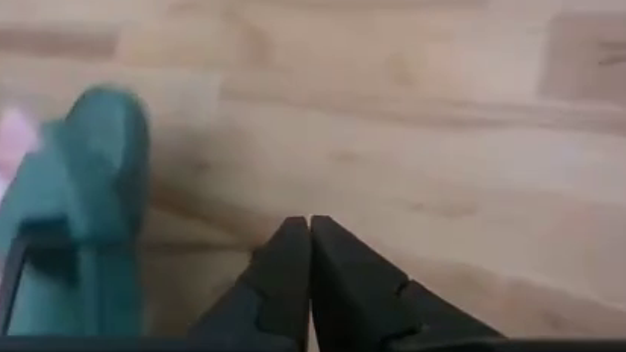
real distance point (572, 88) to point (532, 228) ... 2.7 inches
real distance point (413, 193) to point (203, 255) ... 6.4 inches
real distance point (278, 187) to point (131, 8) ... 9.8 inches
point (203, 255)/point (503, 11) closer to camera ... point (503, 11)
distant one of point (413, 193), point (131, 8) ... point (131, 8)
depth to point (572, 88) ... 9.6 inches
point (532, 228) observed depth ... 9.7 inches
